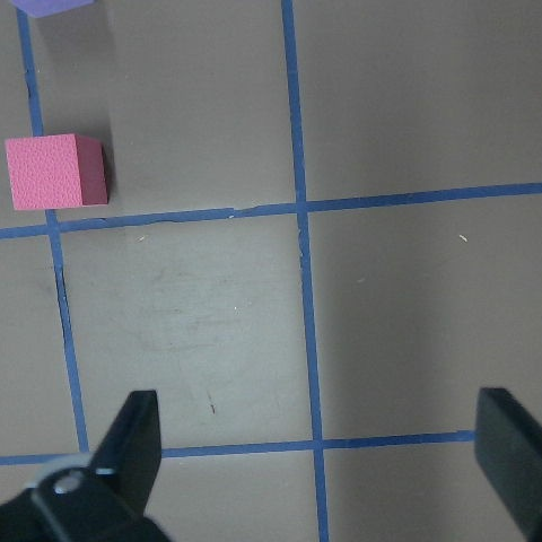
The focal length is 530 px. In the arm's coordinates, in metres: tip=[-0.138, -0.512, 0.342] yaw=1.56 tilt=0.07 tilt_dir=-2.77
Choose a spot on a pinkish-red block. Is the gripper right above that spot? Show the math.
Pinkish-red block: pixel (55, 169)
Where the gripper would land: (309, 258)
Gap right in the picture ≈ -0.212 m
Gap up in the picture ≈ 0.083 m
Picture right, in the arm's axes = (cos(yaw), sin(yaw)) = (cos(1.56), sin(1.56)) = (0.011, 1.000)
Picture up, in the arm's axes = (-sin(yaw), cos(yaw)) = (-1.000, 0.011)
Move = gap right · picture right + gap up · picture up = -0.212 · (0.011, 1.000) + 0.083 · (-1.000, 0.011) = (-0.085, -0.211) m
New position = tip + move = (-0.138, -0.512) + (-0.085, -0.211) = (-0.223, -0.723) m
Length of the move = √((-0.085)² + (-0.211)²) = 0.227 m
Lined up (within 0.02 m)? 0.227 ≥ 0.02, so no
